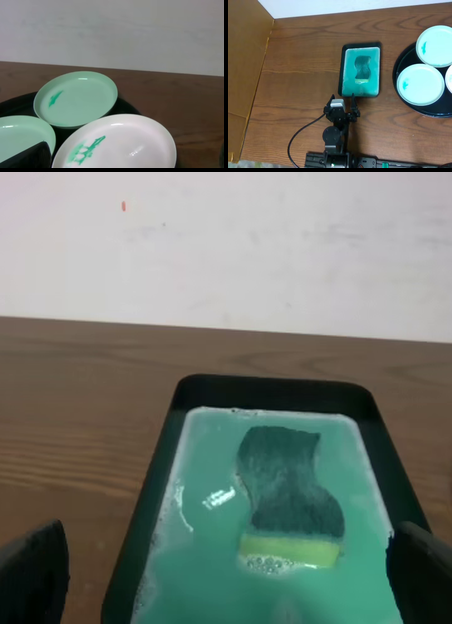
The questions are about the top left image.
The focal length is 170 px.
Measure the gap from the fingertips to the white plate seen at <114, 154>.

Estimated at 19.7 cm.

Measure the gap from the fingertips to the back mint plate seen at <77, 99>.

Estimated at 33.4 cm.

